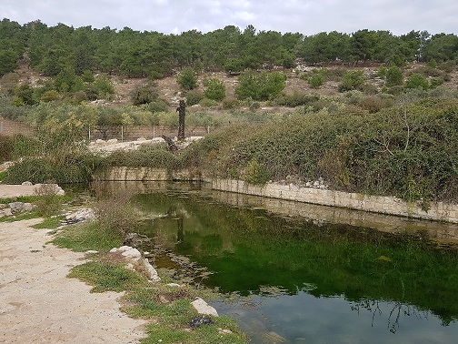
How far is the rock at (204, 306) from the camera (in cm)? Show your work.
Edge pixels: (195, 299), (217, 316)
Real span ≈ 29.8 cm
Span in pixels = sqrt((217 - 195)^2 + (316 - 299)^2) = 28 px
Focal length ≈ 340 px
Depth = focal length * real span / span in pixels = 340 * 29.8 / 28 = 361.9 cm
